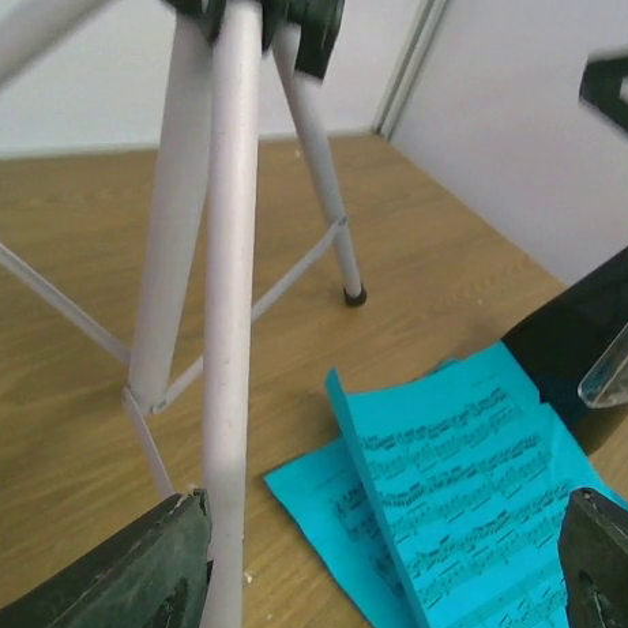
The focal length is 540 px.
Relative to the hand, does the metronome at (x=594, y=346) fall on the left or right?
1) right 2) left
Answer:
1
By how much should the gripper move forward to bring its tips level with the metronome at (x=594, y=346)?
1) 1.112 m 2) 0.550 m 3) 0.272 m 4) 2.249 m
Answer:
3
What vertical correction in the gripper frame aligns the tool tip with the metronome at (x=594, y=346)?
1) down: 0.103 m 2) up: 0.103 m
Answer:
1
